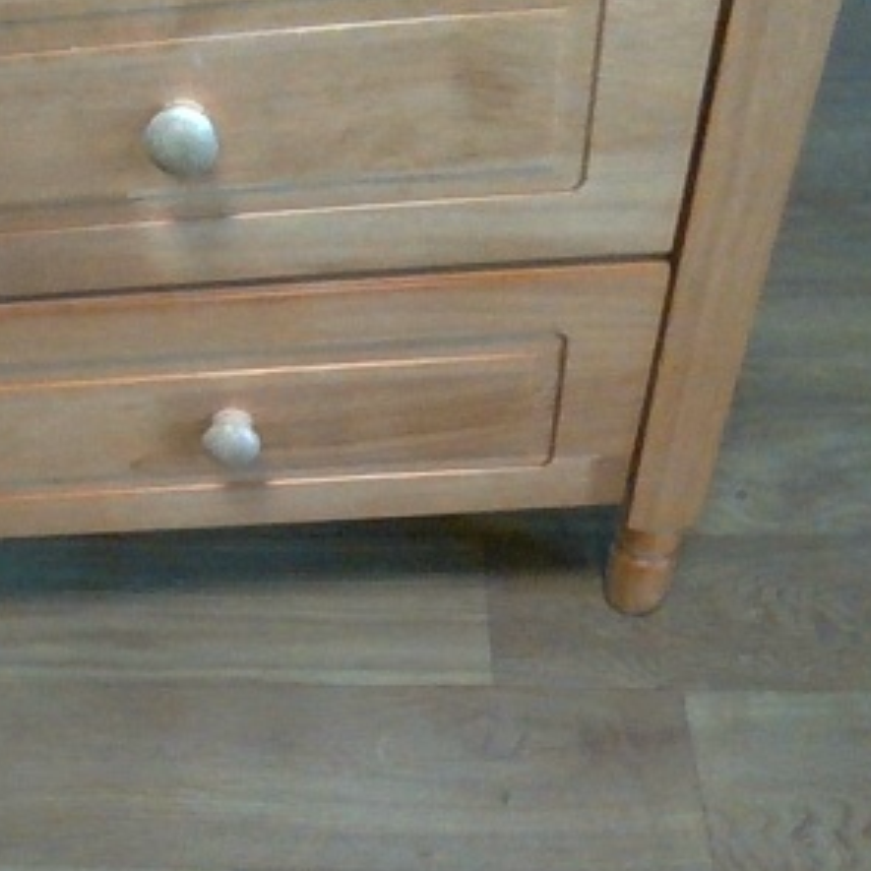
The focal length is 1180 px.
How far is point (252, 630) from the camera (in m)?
0.683
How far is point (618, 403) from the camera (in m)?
0.524
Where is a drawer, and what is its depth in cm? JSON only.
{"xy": [450, 72], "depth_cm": 40.1}
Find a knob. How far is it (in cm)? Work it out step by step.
Pixel: (181, 140)
Opposite edges: (181, 101), (181, 175)
Span in pixels = 175 - 101 = 74 px
Actual span ≈ 2.4 cm
Depth = focal length · actual span / span in pixels = 1180 · 2.4 / 74 = 38.3 cm
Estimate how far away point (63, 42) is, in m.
0.393
